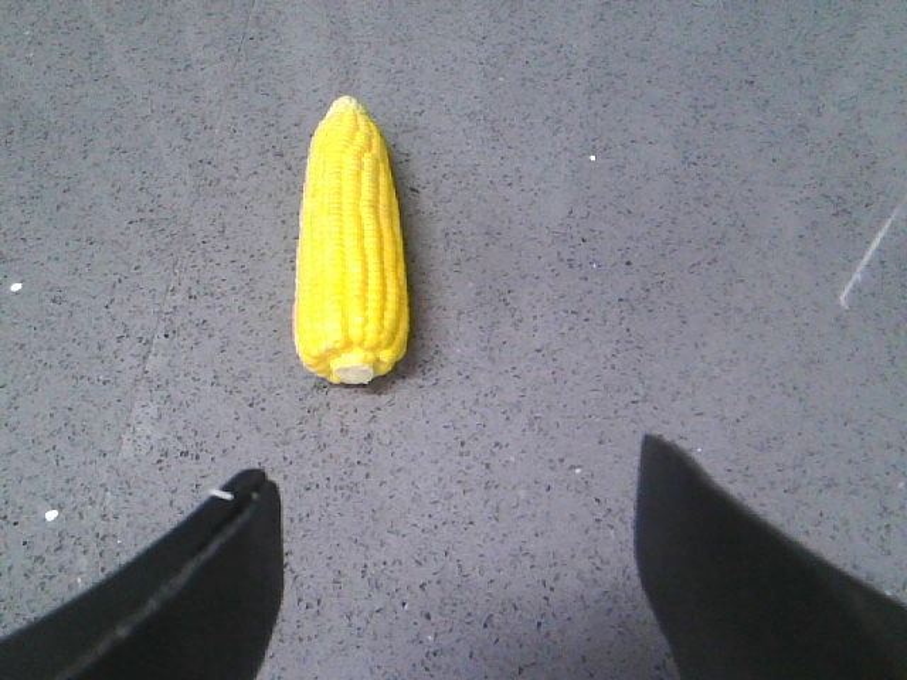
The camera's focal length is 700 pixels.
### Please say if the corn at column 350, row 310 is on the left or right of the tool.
left

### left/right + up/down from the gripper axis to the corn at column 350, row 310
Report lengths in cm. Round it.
5 left / 3 down

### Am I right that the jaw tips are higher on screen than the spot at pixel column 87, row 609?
yes

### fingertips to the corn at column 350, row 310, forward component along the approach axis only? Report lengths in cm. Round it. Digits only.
18

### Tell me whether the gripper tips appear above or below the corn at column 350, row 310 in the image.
below

